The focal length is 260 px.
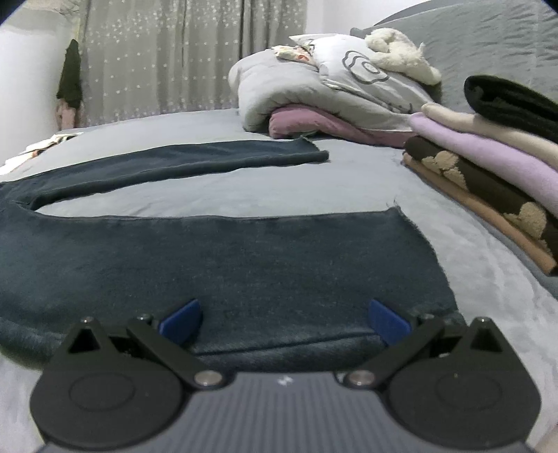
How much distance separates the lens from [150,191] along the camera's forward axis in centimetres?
30.9

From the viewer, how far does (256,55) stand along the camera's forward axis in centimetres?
77.9

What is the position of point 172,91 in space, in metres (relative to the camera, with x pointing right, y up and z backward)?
(-1.094, 1.449, -2.047)

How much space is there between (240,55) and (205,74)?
38.2 cm

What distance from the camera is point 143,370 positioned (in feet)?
0.171

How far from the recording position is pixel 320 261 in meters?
0.184

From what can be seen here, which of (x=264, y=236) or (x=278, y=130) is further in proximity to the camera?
(x=278, y=130)

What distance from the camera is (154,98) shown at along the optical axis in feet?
6.721

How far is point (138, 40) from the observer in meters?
1.666

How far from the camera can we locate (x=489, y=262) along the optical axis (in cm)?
18.8

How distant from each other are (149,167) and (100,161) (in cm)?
17.0

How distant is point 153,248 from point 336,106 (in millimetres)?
568

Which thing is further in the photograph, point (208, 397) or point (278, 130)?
point (278, 130)

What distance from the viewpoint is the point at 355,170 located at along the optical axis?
39.6cm

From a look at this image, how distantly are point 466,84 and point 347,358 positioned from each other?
0.381m

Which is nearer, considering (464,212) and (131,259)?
(131,259)

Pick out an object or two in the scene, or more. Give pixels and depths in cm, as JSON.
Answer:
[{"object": "curtain", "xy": [167, 56], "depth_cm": 185.0}]

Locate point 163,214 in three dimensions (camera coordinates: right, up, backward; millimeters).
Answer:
(-127, 27, -251)
